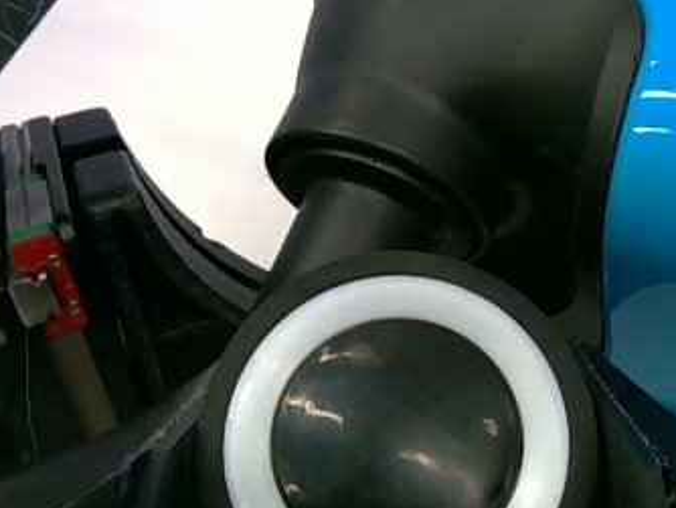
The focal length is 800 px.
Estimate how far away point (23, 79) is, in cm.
50.4
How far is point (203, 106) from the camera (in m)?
0.46
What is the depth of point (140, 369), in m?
0.17
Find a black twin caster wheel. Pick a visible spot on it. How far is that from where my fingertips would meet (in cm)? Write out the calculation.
Where the fingertips would meet: pixel (410, 361), depth ≈ 14.9 cm
Black twin caster wheel: pixel (397, 436), depth ≈ 9.7 cm
Ahead = object depth − fingertip depth = 9.7 − 14.9 = -5.2 cm
Right of the fingertips ≈ 0.0 cm
Down from the fingertips ≈ 0.3 cm
Straight-line distance = √(ahead² + right² + down²) = √((-5.2)² + 0.0² + 0.3²) = 5.2 cm
